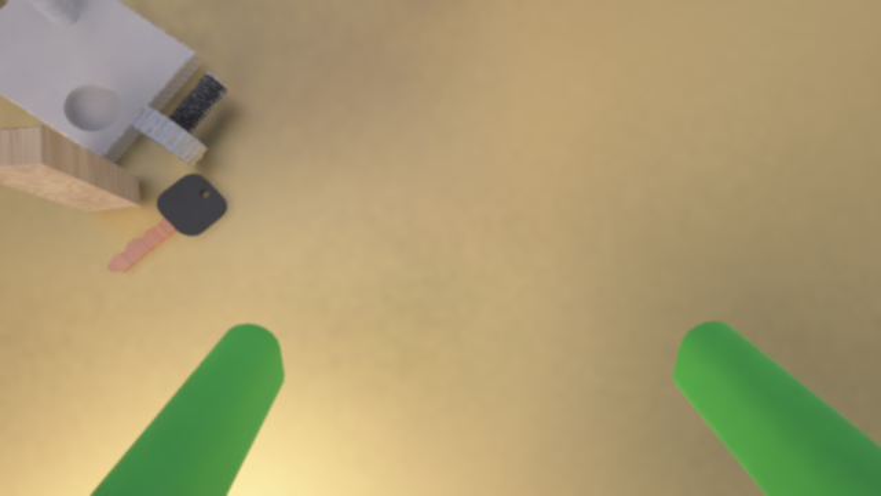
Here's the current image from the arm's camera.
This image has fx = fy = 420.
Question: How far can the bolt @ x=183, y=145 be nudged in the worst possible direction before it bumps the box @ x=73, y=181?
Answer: 1.7 centimetres

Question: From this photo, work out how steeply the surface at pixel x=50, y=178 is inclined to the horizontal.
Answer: 90 degrees

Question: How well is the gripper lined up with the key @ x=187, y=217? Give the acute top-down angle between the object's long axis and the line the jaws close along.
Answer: 44 degrees

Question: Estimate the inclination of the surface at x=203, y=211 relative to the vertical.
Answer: 90 degrees

